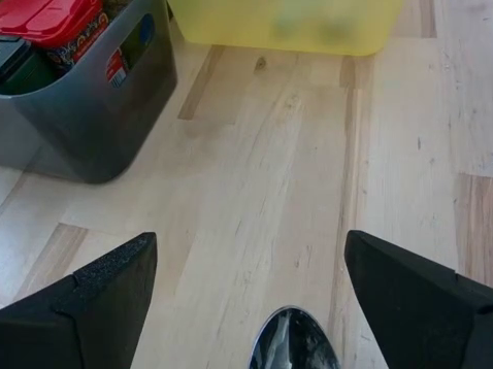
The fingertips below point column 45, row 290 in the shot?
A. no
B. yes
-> A
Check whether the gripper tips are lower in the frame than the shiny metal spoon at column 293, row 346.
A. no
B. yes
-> A
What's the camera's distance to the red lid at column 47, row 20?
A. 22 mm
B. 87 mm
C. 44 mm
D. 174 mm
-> D
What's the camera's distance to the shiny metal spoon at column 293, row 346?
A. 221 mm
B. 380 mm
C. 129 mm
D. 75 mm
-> C
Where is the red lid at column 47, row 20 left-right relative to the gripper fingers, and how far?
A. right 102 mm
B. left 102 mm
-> B
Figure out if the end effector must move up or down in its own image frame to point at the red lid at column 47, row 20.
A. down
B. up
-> B
